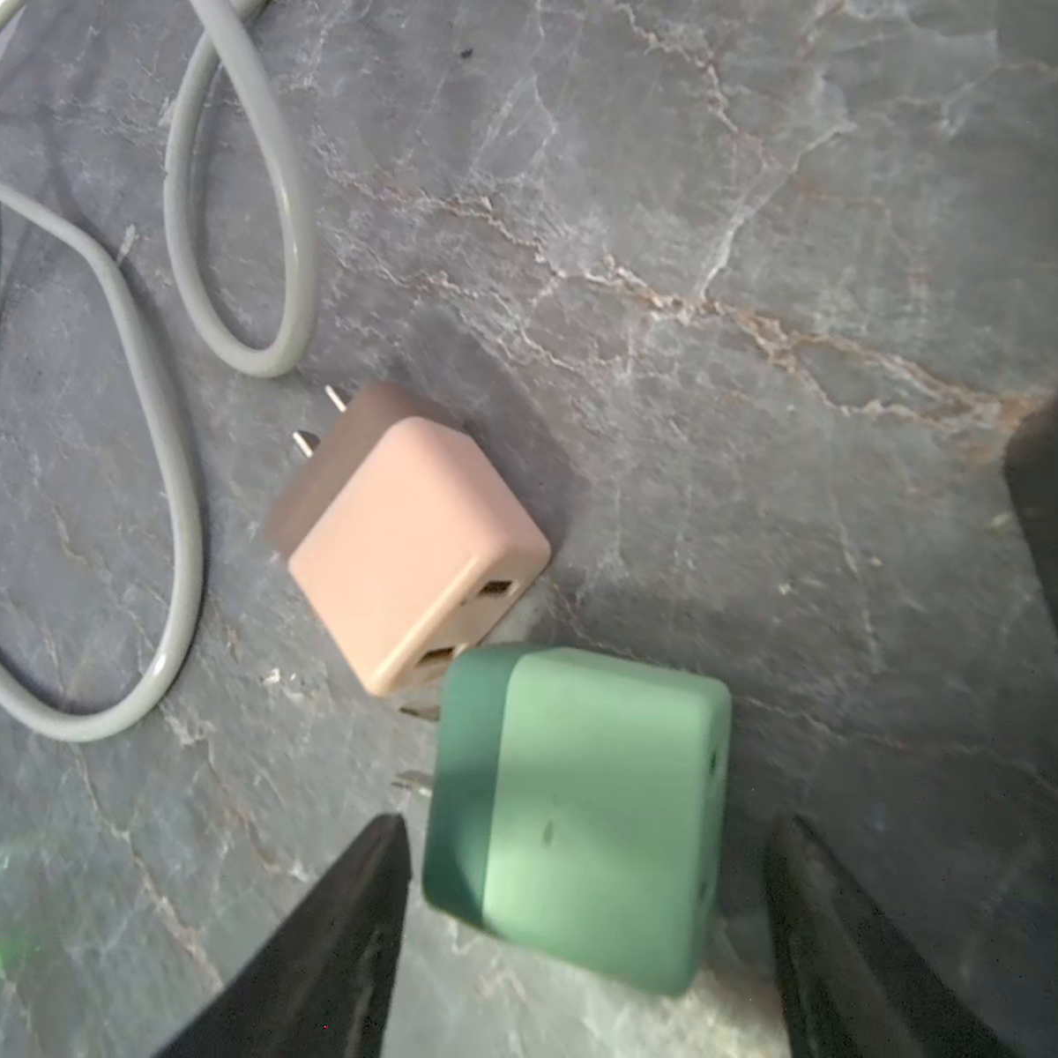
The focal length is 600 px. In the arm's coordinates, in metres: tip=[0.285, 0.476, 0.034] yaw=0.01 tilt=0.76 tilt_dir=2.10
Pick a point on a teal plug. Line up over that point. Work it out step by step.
Teal plug: at (571, 853)
Going straight down, the gripper lands at: (576, 849)
Gap right in the picture ≈ 0.001 m
Gap up in the picture ≈ 0.001 m
Picture right, in the arm's axes = (cos(yaw), sin(yaw)) = (cos(0.01), sin(0.01)) = (1.000, 0.010)
Picture up, in the arm's axes = (-sin(yaw), cos(yaw)) = (-0.010, 1.000)
Move = gap right * picture right + gap up * picture up = 0.001 * (1.000, 0.010) + 0.001 * (-0.010, 1.000) = (0.001, 0.001) m
New position = tip + move = (0.285, 0.476) + (0.001, 0.001) = (0.286, 0.477) m
Length of the move = sqrt(0.001^2 + 0.001^2) = 0.001 m
Lined up to begin with (within 0.02 m)? 0.001 < 0.02, so yes
